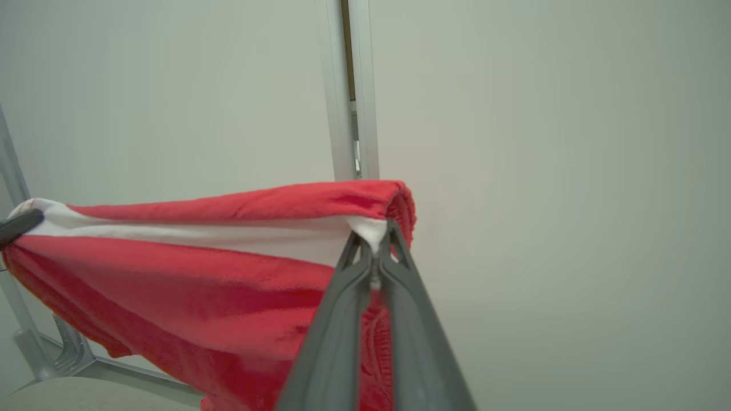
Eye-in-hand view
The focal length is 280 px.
Depth check: is point 560,166 in front of point 230,44 from the camera's point of view?
yep
Depth check: is point 551,193 in front of point 209,62 from the camera's point of view?
yep
Depth check: is point 533,324 in front of point 655,125 from the camera's point of view?
nope
